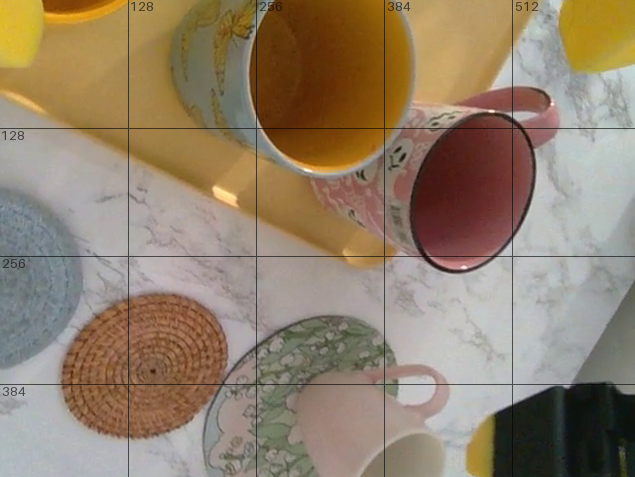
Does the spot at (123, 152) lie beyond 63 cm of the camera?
no
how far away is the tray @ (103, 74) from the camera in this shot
about 27.9 cm
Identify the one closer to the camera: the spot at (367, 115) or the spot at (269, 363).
the spot at (367, 115)
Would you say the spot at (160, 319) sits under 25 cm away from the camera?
no
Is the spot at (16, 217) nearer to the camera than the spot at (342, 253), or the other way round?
the spot at (16, 217)
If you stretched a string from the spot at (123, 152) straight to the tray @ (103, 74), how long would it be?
about 4.2 cm
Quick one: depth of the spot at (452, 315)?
about 48.0 cm
